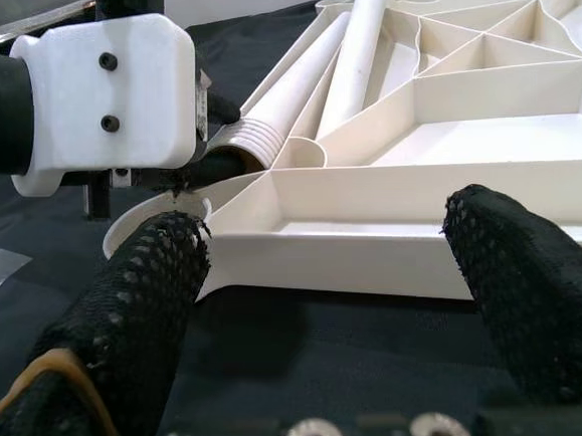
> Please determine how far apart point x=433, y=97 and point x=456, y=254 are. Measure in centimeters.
About 22.0 centimeters, straight-line.
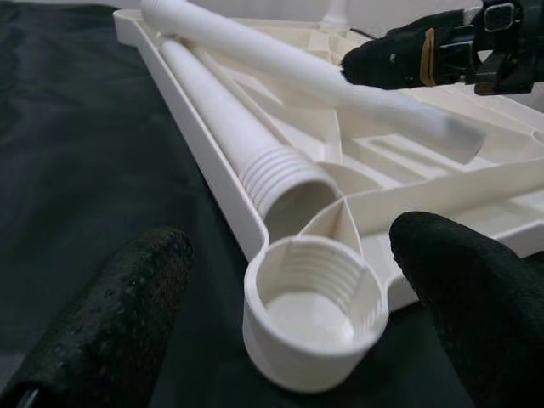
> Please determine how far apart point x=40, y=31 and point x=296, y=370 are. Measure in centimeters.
About 55.5 centimeters, straight-line.
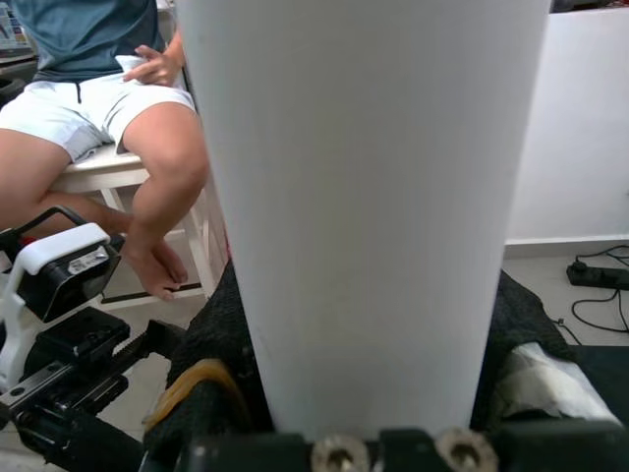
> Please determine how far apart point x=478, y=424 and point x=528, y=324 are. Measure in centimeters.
About 1.8 centimeters, straight-line.
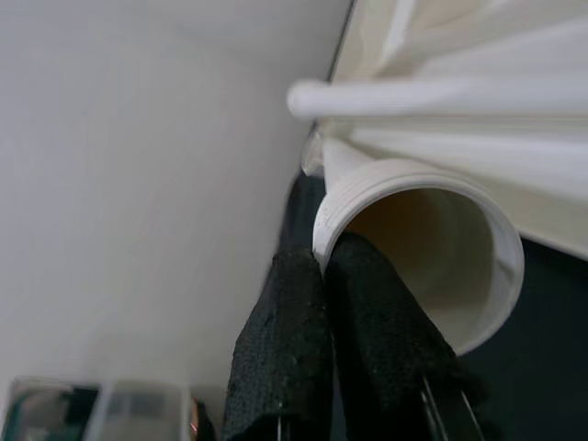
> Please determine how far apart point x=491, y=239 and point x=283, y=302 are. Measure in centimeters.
About 6.1 centimeters, straight-line.
